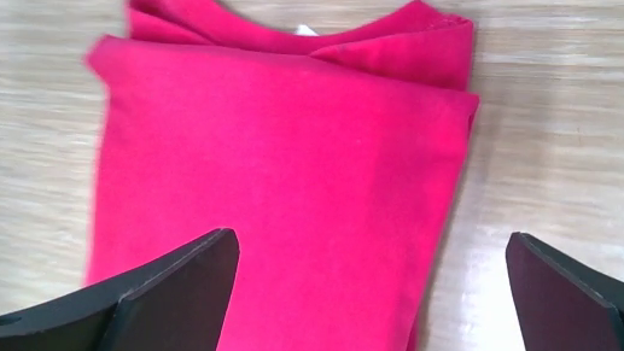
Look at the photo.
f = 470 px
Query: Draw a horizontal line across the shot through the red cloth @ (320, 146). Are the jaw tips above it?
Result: no
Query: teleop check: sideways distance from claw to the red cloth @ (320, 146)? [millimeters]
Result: left 28 millimeters
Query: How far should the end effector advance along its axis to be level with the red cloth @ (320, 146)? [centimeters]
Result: 9.9 centimeters
